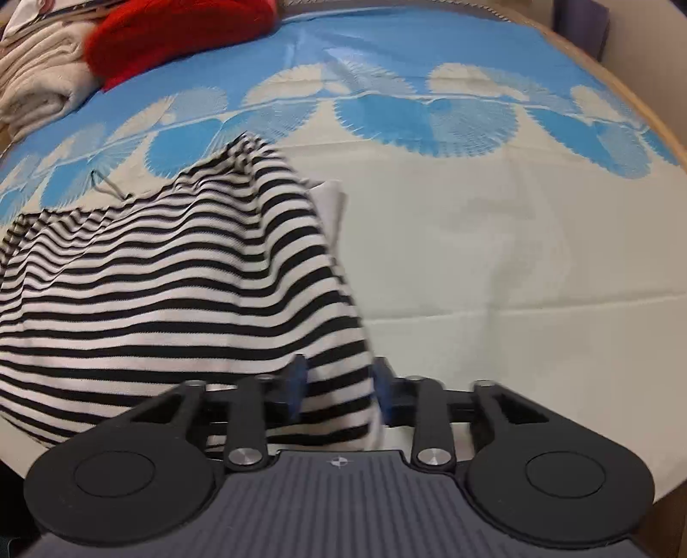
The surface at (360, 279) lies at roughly twenty-six centimetres from the camera.
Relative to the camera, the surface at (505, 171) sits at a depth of thirty-two centimetres.
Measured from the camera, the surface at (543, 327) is twenty-two centimetres away.
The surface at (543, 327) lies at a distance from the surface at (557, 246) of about nine centimetres.
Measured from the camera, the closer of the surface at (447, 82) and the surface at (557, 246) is the surface at (557, 246).
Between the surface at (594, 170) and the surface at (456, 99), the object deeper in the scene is the surface at (456, 99).
